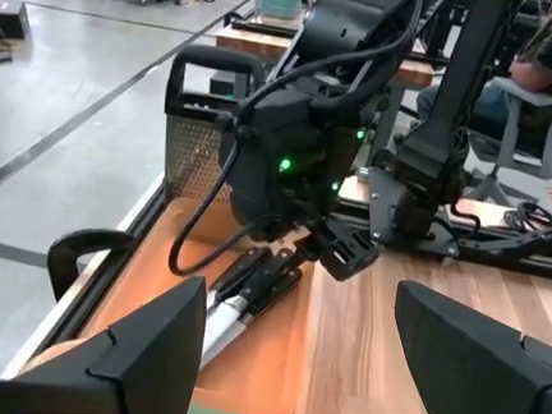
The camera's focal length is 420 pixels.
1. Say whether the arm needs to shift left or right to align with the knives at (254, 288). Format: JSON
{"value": "left"}
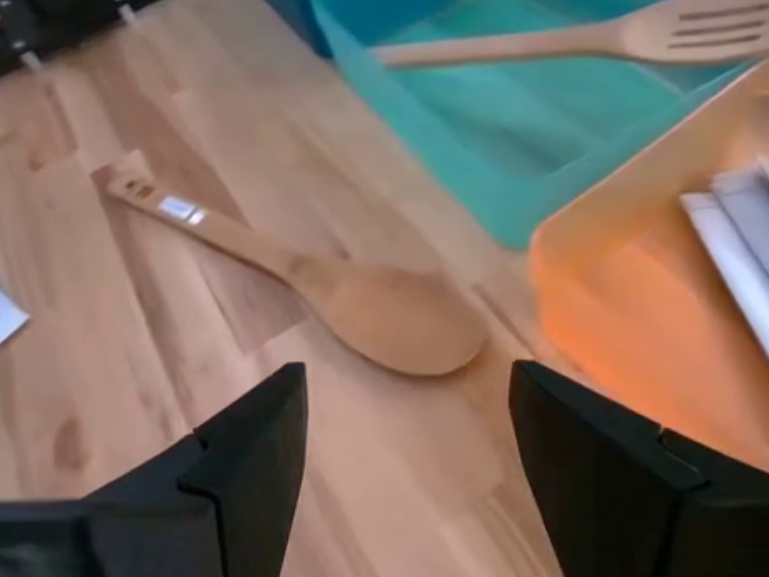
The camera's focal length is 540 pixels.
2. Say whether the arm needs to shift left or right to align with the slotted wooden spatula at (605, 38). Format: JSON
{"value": "right"}
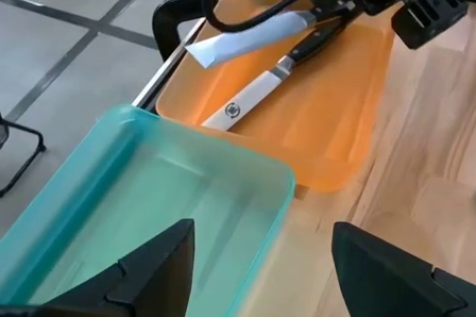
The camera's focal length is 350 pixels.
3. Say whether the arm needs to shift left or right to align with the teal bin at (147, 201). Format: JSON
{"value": "left"}
